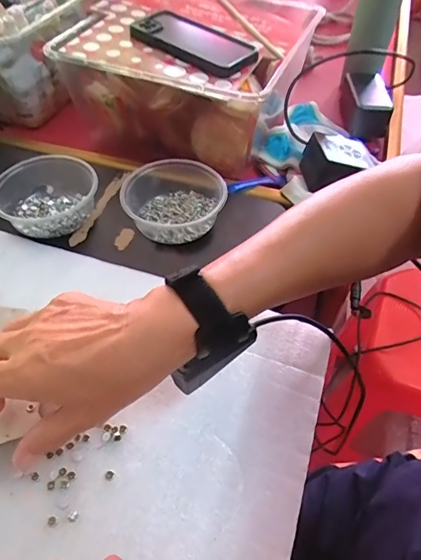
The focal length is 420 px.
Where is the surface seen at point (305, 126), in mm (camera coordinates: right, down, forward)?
(156, -251, 687)

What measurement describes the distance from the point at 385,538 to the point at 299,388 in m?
0.13

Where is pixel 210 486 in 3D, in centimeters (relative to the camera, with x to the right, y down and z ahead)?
(0.0, 14.8, 30.1)

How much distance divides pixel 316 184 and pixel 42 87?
1.498ft

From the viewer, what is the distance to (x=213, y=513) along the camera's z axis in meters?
0.29

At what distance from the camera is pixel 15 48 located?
0.60 m

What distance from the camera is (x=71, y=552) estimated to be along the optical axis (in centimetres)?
27.5

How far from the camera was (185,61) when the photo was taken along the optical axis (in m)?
0.53

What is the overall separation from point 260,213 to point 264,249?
0.759ft

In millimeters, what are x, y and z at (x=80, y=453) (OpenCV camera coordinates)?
(-97, 129, 313)

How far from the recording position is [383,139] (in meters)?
0.66

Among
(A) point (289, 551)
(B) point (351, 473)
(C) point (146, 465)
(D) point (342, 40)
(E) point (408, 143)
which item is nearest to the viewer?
(A) point (289, 551)

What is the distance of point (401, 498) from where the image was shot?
1.213 ft

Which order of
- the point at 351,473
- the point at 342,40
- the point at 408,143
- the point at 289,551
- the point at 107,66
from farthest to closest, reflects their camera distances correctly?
1. the point at 408,143
2. the point at 342,40
3. the point at 107,66
4. the point at 351,473
5. the point at 289,551

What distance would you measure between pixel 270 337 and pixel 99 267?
18.9 centimetres

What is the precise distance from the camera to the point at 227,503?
0.969 ft

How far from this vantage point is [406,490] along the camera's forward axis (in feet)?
1.23

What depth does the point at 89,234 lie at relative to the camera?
48.2 cm

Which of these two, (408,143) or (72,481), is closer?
(72,481)

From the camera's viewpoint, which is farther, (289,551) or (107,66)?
(107,66)

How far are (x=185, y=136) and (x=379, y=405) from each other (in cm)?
53.3

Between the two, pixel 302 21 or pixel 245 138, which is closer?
pixel 245 138

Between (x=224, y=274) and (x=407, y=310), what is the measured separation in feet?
1.92
